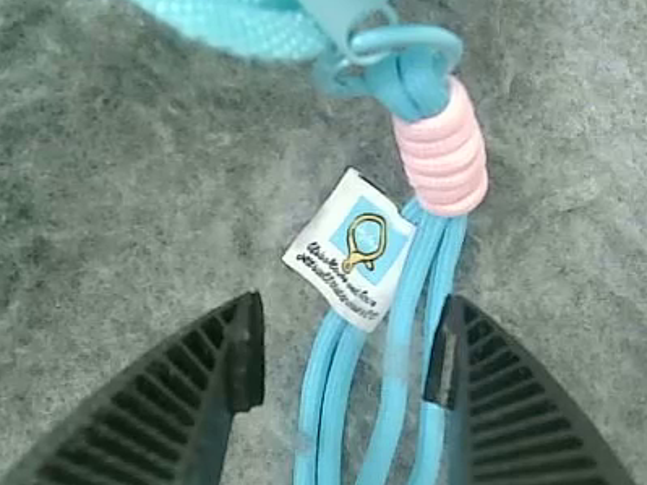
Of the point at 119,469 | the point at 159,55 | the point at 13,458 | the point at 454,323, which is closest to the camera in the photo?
the point at 119,469

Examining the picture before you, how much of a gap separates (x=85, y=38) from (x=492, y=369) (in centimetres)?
13.8

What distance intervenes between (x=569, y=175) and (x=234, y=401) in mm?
126

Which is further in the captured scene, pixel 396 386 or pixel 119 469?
pixel 396 386

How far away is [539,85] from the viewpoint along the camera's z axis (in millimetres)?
209

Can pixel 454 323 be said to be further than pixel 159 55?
No

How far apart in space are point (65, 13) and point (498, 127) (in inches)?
4.77

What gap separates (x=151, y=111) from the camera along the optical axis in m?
0.190

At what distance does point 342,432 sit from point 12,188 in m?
0.101

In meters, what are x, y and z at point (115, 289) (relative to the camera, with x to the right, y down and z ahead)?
(-0.051, 0.011, 0.181)

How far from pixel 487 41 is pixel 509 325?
0.081m

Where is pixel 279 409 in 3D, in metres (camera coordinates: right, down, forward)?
(-0.011, 0.041, 0.182)

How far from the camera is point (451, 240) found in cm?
18.5

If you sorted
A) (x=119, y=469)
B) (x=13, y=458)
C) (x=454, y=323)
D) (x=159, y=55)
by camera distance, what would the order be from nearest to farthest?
(x=119, y=469) < (x=454, y=323) < (x=13, y=458) < (x=159, y=55)

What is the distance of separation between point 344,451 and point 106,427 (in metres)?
0.095

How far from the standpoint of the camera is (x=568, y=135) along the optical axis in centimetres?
20.7

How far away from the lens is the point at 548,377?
111 millimetres

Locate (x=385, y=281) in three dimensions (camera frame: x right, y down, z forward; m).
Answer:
(0.016, 0.010, 0.187)

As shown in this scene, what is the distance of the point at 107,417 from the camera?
0.099 m

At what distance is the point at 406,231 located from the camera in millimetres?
190

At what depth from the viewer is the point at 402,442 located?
18.5cm

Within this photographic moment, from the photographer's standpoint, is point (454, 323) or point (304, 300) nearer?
point (454, 323)

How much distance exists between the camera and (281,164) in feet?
0.630
